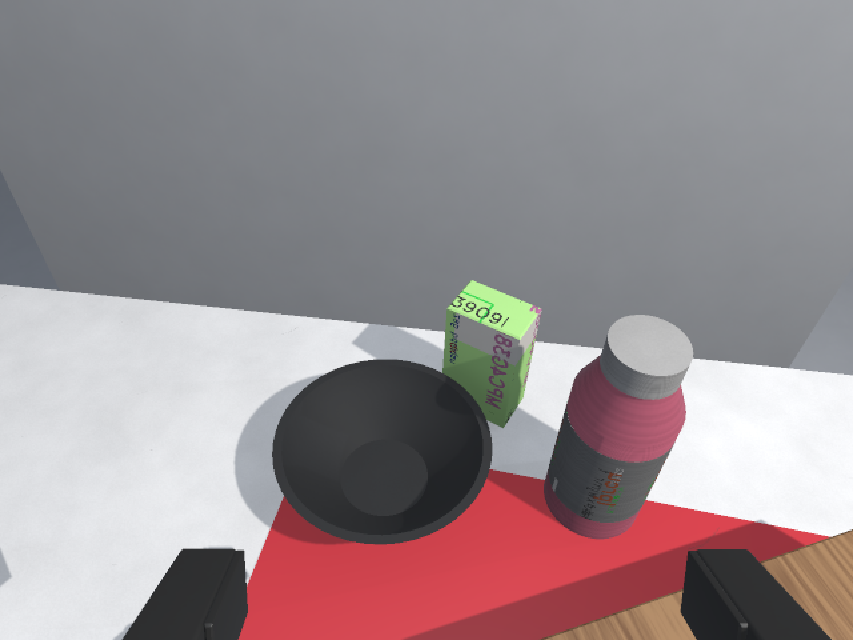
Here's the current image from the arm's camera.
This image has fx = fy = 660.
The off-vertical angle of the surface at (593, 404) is 24°.
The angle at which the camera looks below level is 45°.
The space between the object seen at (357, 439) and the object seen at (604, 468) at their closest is 0.03 m.
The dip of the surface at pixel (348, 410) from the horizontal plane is 49°.
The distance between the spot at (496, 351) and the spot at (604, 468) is 0.07 m.
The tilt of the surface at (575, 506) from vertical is 0°.
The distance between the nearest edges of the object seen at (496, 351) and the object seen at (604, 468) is 0.03 m.
